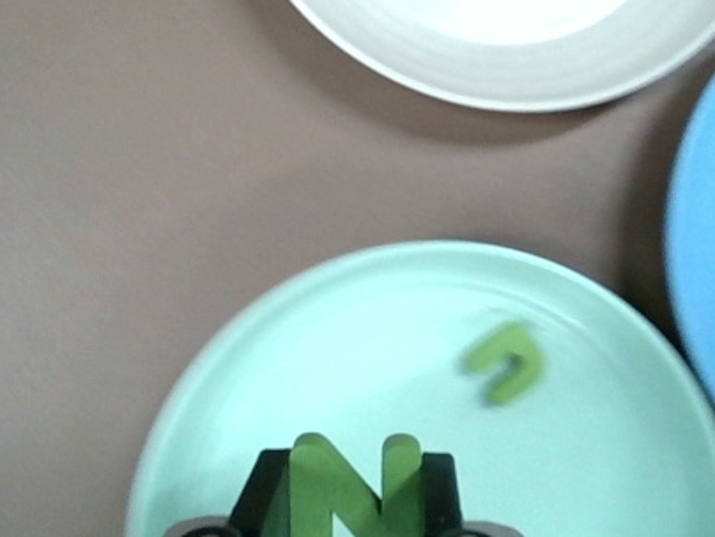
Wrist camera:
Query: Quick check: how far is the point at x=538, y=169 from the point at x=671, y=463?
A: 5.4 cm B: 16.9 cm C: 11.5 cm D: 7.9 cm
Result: C
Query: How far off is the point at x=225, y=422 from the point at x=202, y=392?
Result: 1.9 cm
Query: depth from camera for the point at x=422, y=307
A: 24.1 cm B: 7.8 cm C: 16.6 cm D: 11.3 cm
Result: A
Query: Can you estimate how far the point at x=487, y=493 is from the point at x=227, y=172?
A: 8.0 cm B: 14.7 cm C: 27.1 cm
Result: B
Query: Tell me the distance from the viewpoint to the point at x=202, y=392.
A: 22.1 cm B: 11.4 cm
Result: A
